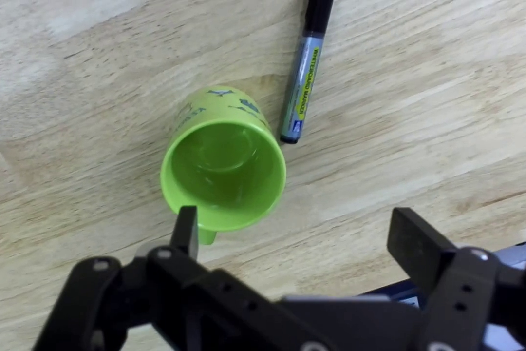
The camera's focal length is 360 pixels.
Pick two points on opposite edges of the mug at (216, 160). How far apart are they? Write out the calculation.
Real size ≈ 8.3 cm
Endpoints: (161, 187), (273, 134)
Size in the image = √((273 − 161)² + (187 − 134)²) = 124 px
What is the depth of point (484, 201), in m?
0.379
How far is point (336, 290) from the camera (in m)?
0.429
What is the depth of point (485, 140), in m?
0.345
